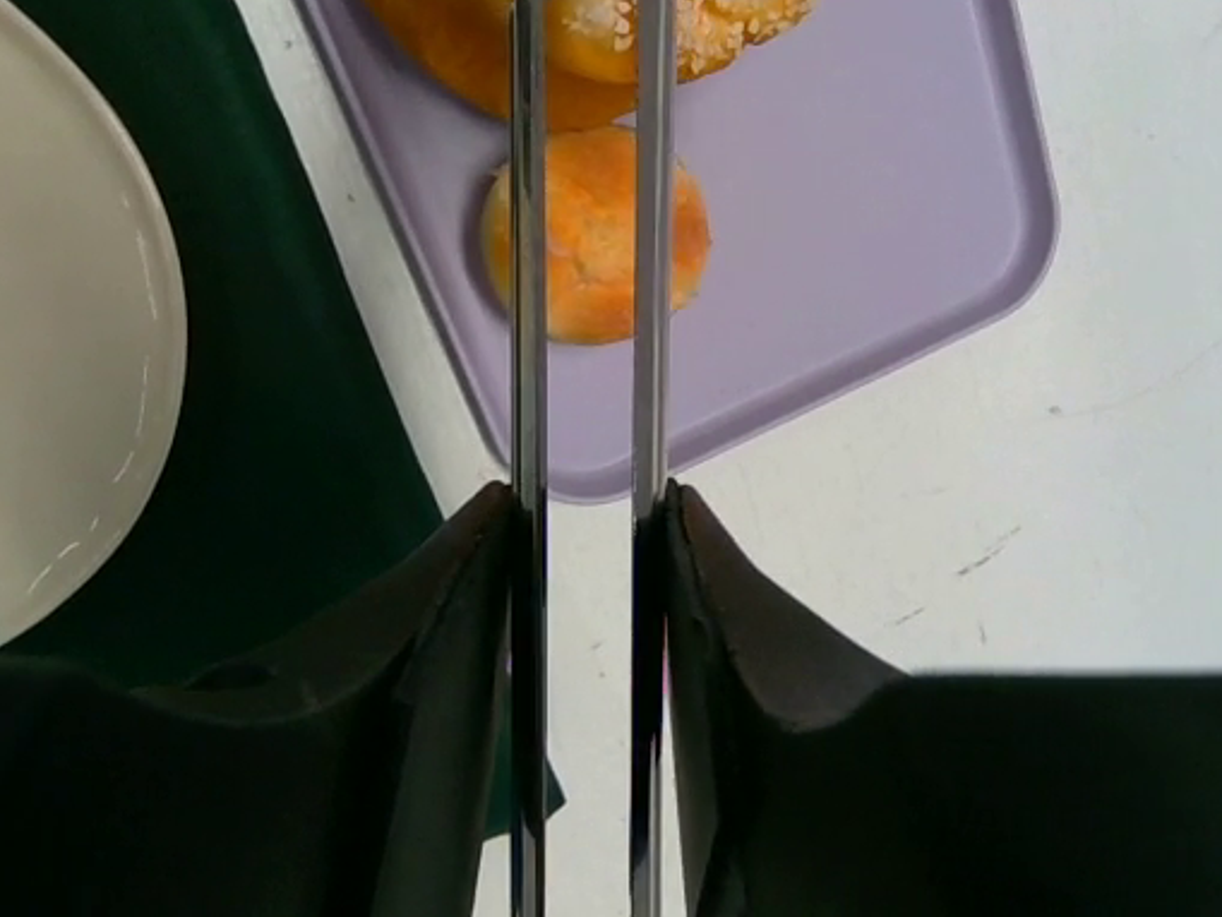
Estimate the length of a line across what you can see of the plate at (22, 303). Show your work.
Actual size ≈ 16.2 cm
Edges: (24, 18), (24, 630)
Size in pixels = 630 - 18 = 612 px
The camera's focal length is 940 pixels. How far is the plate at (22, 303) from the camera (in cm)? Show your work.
Distance = focal length · actual size / size in pixels = 940 · 16.2 / 612 = 24.9 cm
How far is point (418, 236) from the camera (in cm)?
28.6
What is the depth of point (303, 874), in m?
0.06
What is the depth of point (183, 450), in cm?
26.9
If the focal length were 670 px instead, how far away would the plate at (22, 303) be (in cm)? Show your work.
Distance = focal length · actual size / size in pixels = 670 · 16.2 / 612 = 17.7 cm
